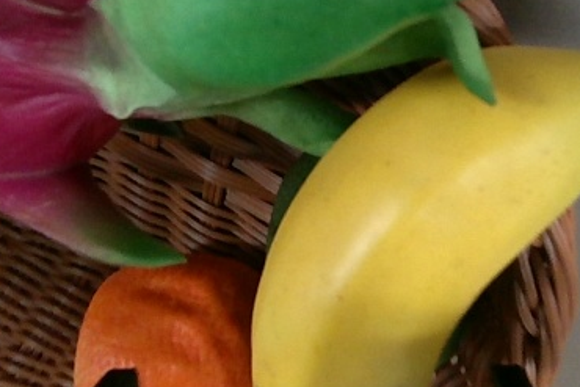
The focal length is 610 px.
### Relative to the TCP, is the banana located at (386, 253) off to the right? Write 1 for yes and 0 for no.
1

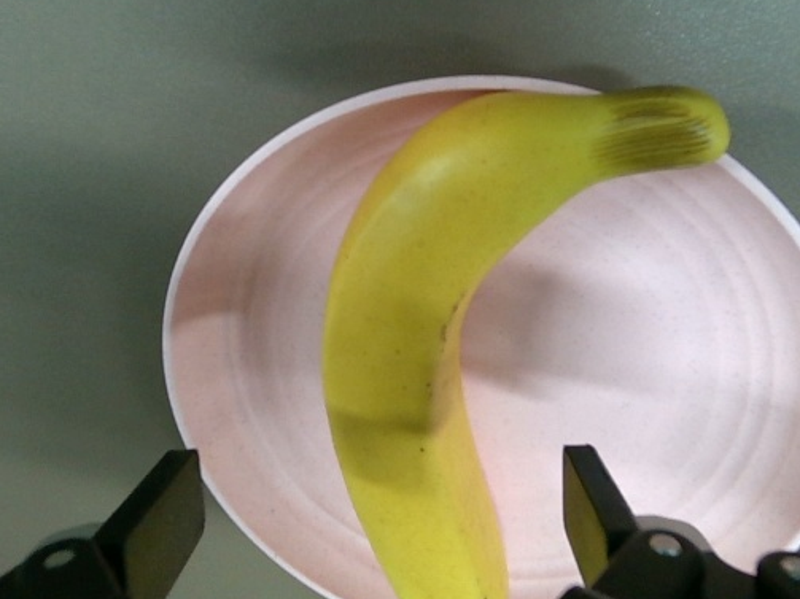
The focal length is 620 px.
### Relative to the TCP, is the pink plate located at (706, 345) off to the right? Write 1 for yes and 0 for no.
1

